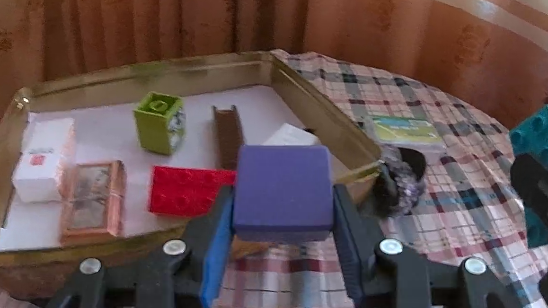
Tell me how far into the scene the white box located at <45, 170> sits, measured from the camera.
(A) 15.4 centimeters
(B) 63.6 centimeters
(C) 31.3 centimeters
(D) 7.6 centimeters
(A)
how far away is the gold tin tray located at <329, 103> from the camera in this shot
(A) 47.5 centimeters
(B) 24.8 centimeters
(B)
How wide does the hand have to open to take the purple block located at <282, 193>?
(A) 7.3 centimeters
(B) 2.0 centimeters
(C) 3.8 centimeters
(C)
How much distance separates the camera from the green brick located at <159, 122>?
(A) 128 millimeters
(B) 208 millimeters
(B)
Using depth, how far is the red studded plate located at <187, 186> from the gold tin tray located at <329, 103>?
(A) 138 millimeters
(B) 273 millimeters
(A)
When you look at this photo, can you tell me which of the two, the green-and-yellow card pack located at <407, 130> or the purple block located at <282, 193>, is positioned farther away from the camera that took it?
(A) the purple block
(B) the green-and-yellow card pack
(B)
